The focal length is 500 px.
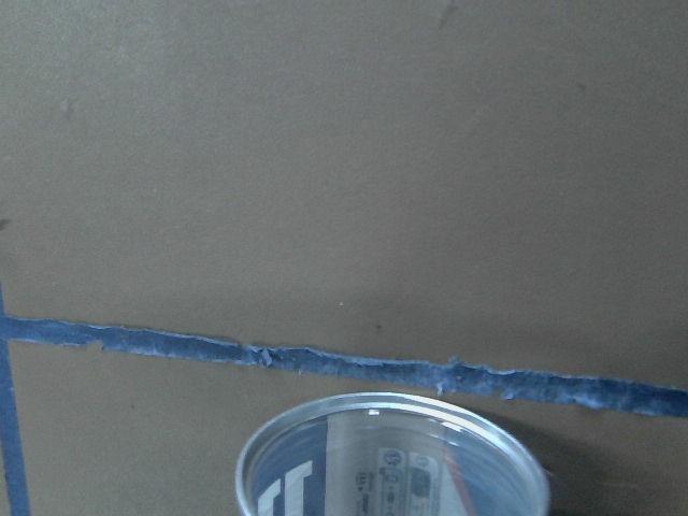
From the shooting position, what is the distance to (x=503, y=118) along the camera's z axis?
0.139 meters

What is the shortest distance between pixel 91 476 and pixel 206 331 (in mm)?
83

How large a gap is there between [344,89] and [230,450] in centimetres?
13.0

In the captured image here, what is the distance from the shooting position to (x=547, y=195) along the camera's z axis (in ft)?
0.462

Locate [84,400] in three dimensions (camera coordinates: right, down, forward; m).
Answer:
(-0.098, 0.053, 0.189)

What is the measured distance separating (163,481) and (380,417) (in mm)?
91

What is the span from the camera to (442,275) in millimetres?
151

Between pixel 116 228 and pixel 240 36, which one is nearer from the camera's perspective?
pixel 240 36

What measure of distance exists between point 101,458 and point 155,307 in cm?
6.9

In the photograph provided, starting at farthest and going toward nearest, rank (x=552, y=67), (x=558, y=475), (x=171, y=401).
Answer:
(x=171, y=401) > (x=558, y=475) > (x=552, y=67)

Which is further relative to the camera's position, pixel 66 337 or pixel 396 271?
pixel 66 337

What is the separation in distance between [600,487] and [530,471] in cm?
3.2

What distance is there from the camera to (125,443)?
189 mm

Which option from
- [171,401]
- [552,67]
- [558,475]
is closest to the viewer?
[552,67]

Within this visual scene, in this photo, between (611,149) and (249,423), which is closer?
(611,149)

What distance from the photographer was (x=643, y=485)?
15.1 cm

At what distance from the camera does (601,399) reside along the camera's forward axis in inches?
5.86

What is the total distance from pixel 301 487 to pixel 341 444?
0.061ft

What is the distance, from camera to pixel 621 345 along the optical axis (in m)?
0.145

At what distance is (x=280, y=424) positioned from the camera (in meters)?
0.156

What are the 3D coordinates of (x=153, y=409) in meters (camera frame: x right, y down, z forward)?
(-0.070, 0.054, 0.183)

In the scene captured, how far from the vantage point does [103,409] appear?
0.617 feet

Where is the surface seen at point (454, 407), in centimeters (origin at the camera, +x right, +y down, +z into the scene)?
(3.4, 4.6, 15.5)
